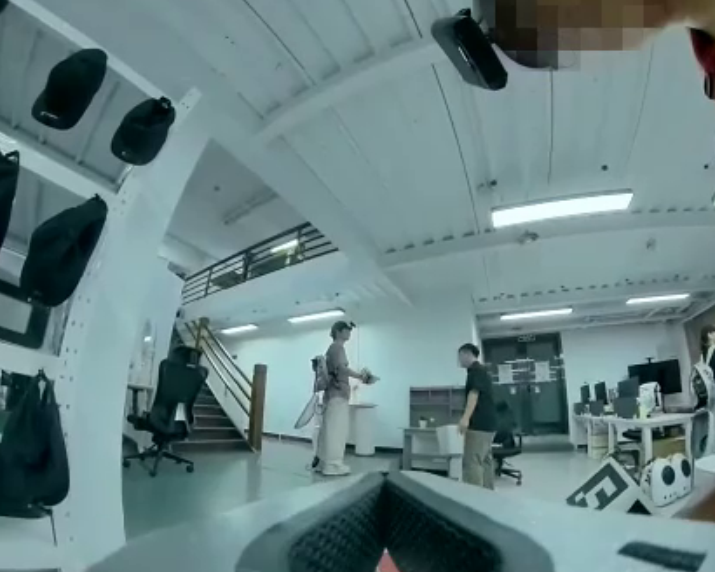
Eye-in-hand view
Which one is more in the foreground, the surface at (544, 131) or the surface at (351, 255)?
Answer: surface at (544, 131)
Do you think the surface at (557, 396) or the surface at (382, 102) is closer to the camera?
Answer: surface at (382, 102)
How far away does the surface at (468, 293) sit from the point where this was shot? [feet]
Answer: 13.1
